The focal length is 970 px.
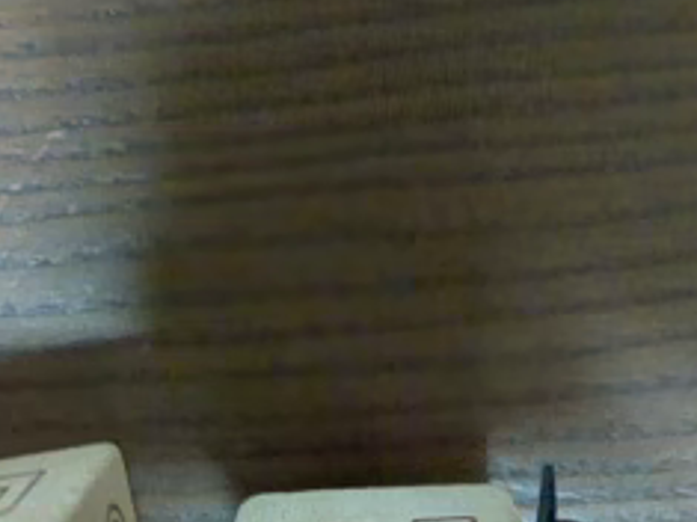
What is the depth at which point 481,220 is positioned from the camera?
0.110 meters

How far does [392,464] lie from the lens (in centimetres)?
11.4

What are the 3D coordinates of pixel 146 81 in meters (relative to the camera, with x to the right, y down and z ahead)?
(-0.022, -0.020, 0.108)

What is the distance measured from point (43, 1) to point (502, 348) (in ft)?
0.212

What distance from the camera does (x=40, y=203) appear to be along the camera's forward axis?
10.9 cm

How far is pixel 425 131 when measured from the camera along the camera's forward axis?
0.356 ft

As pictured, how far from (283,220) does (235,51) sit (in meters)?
0.019

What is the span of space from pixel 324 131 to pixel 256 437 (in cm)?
3.6

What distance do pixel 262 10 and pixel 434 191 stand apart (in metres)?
0.028

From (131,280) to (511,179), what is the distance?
45 mm

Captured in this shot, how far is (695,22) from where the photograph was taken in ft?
0.351

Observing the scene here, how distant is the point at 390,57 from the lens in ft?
0.352

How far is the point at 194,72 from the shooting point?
107 mm

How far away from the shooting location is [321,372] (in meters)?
0.112

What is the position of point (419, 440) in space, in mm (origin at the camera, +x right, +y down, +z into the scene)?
(8, 21, 113)

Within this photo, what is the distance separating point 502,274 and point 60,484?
0.054 m

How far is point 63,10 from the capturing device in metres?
0.106

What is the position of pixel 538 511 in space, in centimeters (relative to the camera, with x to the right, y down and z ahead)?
(2.2, 3.0, 11.2)
